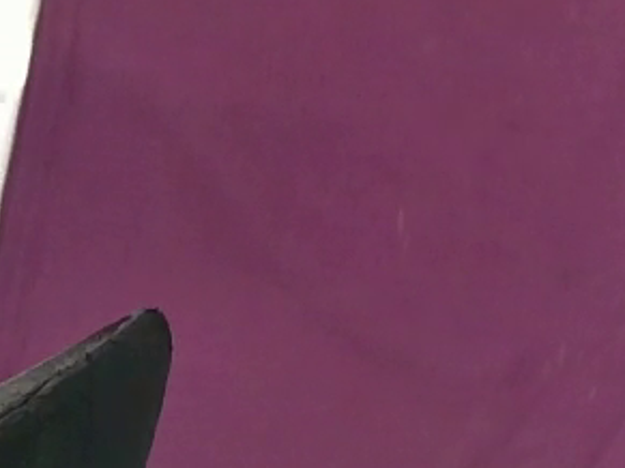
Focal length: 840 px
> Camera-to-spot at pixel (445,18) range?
Roughly 277 millimeters
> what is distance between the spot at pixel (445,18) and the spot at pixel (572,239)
Roughly 105 millimeters
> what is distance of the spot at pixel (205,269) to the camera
Roughly 305 millimeters
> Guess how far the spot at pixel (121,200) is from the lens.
Roughly 290 millimeters
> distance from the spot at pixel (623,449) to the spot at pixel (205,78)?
Roughly 252 millimeters
